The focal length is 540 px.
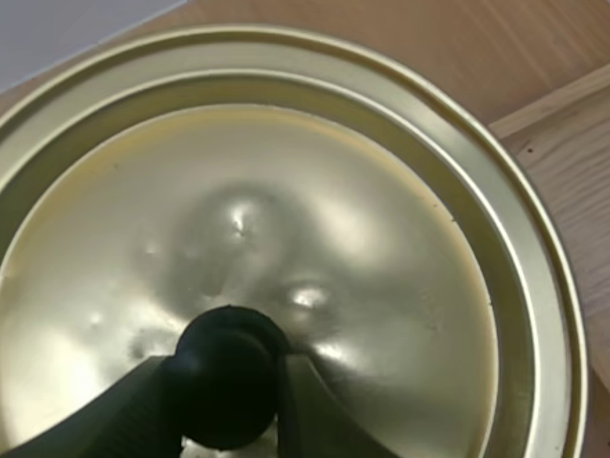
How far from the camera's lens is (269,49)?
15.2 centimetres

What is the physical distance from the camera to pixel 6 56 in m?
0.268

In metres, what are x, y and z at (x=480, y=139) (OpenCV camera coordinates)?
(0.047, -0.024, 0.148)

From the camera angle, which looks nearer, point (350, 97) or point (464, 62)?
point (350, 97)

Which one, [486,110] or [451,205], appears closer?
[451,205]

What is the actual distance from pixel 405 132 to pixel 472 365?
67mm

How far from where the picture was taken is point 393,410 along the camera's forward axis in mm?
143

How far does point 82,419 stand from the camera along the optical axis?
0.086 m

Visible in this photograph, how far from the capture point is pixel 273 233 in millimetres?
152

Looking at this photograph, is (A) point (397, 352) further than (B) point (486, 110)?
No

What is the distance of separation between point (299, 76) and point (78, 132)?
0.065m

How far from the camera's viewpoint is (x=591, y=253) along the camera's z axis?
0.226m

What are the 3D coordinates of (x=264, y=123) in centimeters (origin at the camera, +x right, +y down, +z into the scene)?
(-1.2, -3.0, 15.7)

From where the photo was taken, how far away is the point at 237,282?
0.490 feet

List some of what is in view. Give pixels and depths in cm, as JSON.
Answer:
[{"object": "gold lid", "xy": [386, 231], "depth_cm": 15.2}]

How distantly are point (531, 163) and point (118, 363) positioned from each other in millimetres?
189

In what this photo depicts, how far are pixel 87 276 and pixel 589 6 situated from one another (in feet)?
0.883

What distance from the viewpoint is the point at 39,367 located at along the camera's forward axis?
0.144 meters
